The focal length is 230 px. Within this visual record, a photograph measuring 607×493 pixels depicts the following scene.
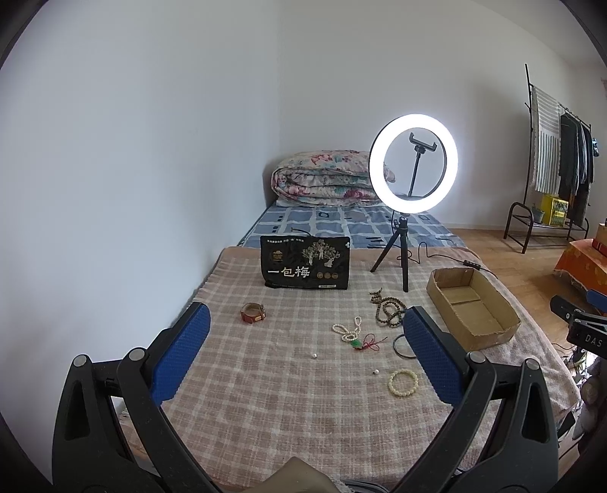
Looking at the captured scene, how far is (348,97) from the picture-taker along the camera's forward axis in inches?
60.83

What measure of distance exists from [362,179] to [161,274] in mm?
1175

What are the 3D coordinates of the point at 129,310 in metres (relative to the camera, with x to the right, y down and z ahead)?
(-0.343, 0.139, 0.348)

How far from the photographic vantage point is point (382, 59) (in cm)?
137.2

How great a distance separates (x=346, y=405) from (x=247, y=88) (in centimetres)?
121.9

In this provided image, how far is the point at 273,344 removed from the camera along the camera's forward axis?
44.8cm

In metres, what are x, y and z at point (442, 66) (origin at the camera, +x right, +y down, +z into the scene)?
(1.167, -1.455, 1.300)

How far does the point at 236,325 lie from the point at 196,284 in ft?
0.715

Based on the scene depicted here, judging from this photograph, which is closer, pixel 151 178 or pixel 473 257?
pixel 151 178

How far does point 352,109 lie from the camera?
158.1cm

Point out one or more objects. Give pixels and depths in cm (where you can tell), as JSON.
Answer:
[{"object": "red-brown bracelet", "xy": [253, 313]}, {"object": "pearl strand", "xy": [347, 332]}, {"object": "red-and-green charm", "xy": [366, 343], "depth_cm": 43.8}, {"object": "folded quilt", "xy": [326, 178], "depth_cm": 134.6}, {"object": "black snack bag", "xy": [305, 267], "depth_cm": 61.7}, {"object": "checked blanket", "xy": [266, 387], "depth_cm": 35.1}]

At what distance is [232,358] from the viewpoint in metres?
0.410

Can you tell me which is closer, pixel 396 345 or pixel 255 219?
pixel 396 345

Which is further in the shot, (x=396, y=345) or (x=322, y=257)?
(x=322, y=257)

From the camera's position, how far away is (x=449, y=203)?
5.909 feet

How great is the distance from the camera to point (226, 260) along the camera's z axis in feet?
2.521

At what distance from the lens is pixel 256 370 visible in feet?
1.268

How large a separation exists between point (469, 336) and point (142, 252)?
0.684 metres
